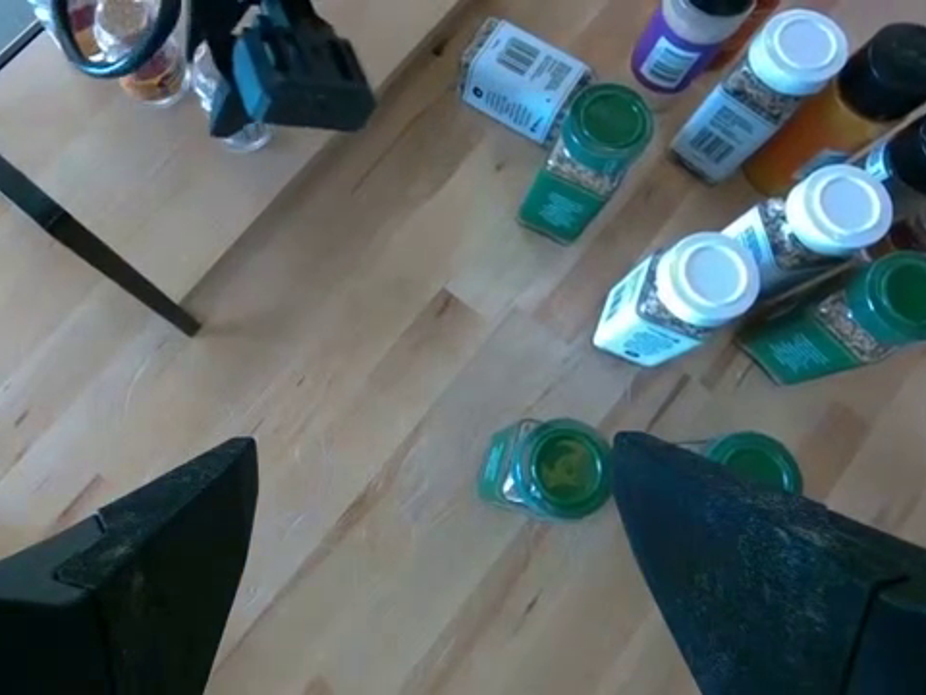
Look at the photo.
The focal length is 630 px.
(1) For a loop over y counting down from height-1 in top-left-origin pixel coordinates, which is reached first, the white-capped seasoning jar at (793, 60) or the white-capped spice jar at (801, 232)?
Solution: the white-capped spice jar
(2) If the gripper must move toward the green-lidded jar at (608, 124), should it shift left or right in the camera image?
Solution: right
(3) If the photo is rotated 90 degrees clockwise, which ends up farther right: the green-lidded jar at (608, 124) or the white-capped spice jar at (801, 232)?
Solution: the green-lidded jar
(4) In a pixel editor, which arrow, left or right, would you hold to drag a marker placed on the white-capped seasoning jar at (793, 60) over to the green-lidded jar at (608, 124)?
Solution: left
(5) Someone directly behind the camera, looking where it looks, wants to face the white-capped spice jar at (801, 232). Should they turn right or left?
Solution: right
